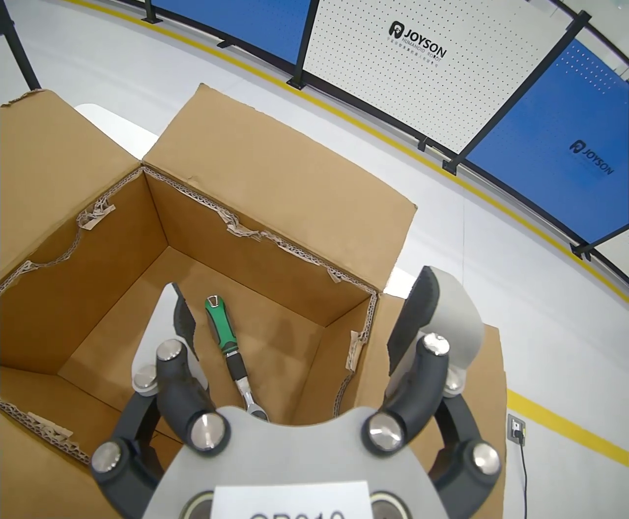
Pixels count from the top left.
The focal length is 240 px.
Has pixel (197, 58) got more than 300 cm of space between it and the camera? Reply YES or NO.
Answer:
NO.
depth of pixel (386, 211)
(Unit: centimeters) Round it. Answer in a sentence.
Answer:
The depth of pixel (386, 211) is 28 cm.
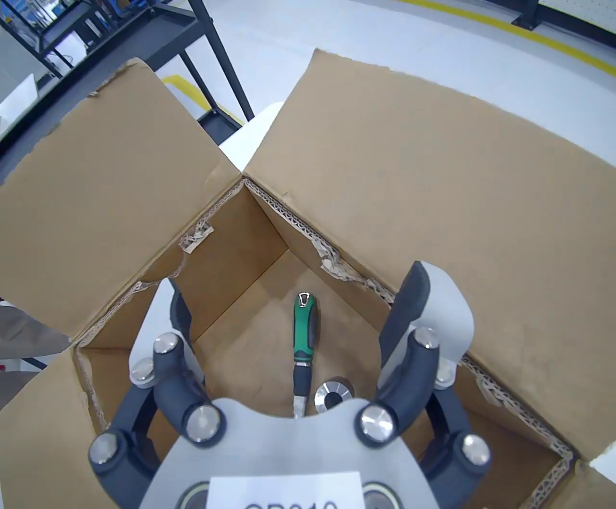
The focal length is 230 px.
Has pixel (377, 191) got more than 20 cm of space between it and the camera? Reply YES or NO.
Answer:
NO.
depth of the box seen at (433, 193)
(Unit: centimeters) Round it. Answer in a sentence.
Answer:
The depth of the box seen at (433, 193) is 13 cm.
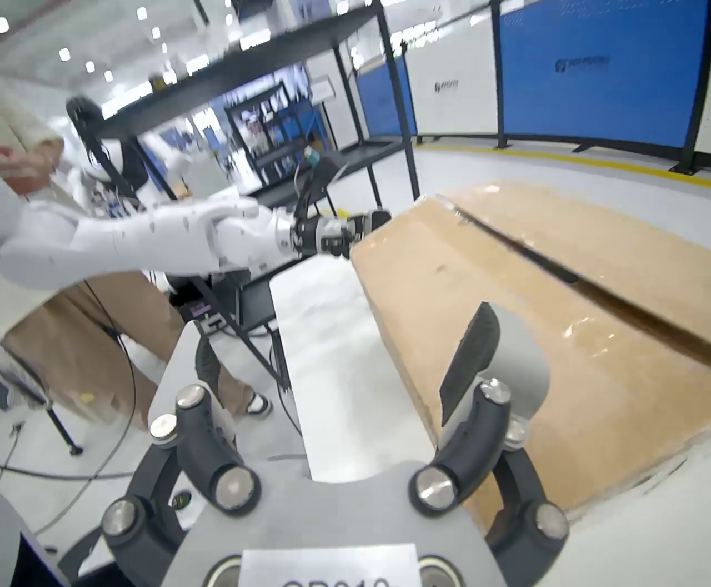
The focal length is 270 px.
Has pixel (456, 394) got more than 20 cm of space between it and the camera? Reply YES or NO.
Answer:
NO.
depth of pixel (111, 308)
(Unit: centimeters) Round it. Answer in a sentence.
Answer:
The depth of pixel (111, 308) is 70 cm.
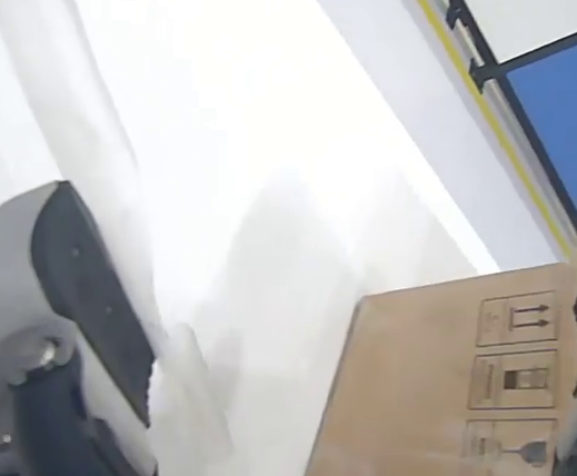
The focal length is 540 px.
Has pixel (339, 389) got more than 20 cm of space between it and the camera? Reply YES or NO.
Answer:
YES.
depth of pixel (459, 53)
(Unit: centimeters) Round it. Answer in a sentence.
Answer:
The depth of pixel (459, 53) is 228 cm.
